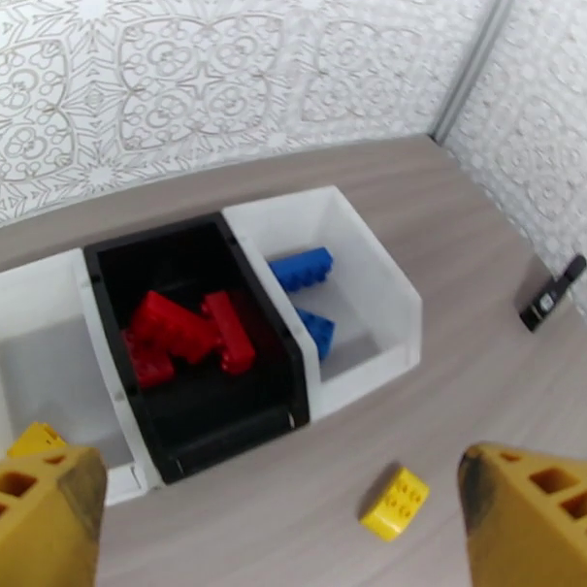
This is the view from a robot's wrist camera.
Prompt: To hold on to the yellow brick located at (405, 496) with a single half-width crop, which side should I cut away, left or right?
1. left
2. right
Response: 1.

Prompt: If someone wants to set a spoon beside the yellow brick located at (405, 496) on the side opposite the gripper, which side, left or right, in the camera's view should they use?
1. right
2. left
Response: 1.

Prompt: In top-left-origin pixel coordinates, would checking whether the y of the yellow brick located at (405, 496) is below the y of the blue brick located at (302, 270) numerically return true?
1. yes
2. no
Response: 2.

